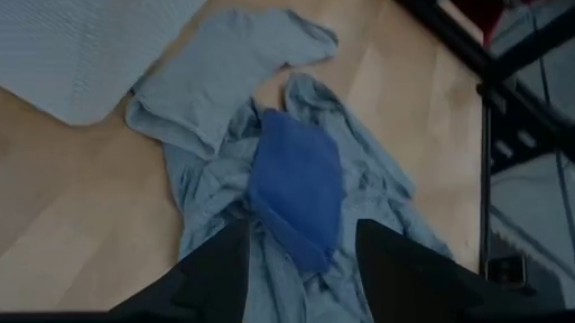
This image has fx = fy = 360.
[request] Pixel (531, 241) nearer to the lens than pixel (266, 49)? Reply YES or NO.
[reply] NO
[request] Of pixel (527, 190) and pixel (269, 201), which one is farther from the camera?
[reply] pixel (527, 190)
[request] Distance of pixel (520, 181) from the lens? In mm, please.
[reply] 2467
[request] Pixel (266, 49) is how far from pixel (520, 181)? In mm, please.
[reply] 2603
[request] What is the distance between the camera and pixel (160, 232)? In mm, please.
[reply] 266
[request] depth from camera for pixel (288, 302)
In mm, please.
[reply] 274
